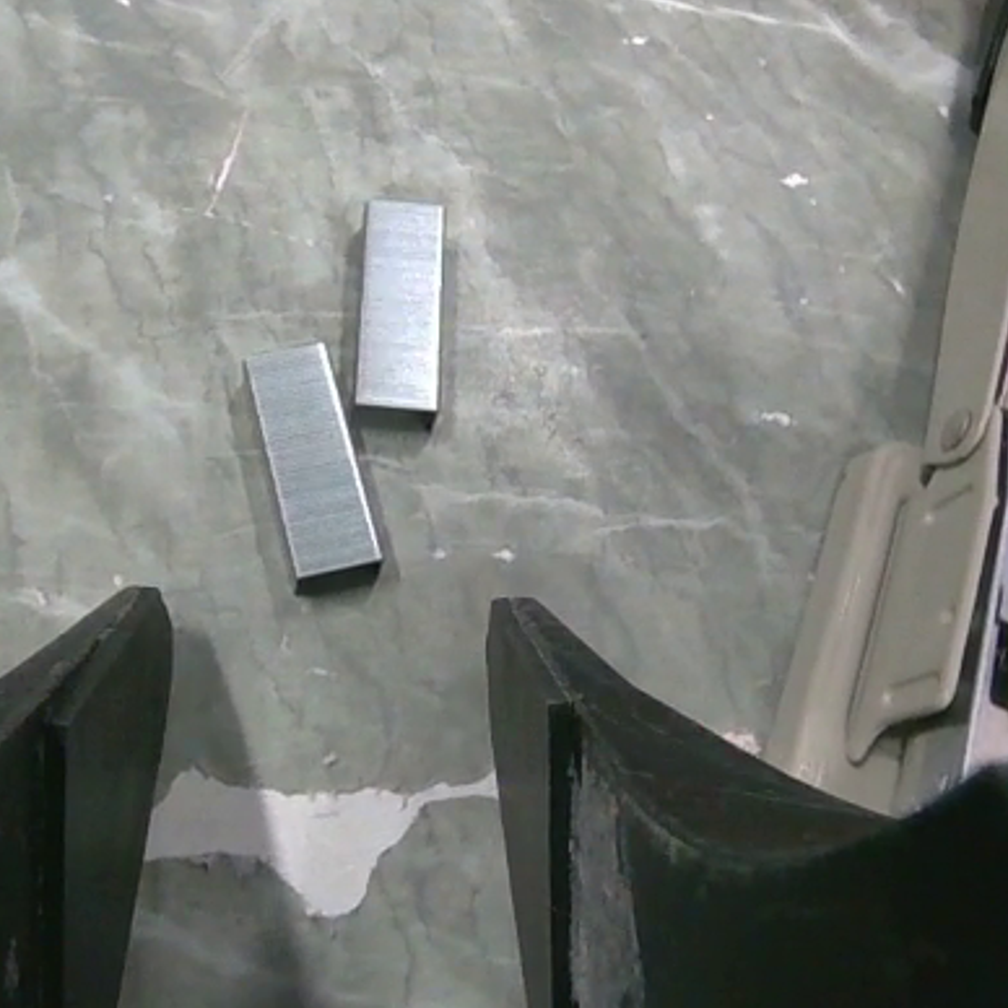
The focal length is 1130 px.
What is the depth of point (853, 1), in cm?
21.2
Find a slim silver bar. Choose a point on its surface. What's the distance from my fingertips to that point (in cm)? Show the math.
Where the fingertips would meet: pixel (327, 625), depth ≈ 14.9 cm
Slim silver bar: pixel (323, 502), depth ≈ 15.6 cm
Forward = object depth − fingertip depth = 15.6 − 14.9 = 0.7 cm
Right of the fingertips ≈ -0.1 cm
Down from the fingertips ≈ -1.6 cm
Straight-line distance = √(forward² + right² + down²) = √(0.7² + (-0.1)² + (-1.6)²) = 1.7 cm
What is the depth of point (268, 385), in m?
0.161
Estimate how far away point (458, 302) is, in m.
0.179
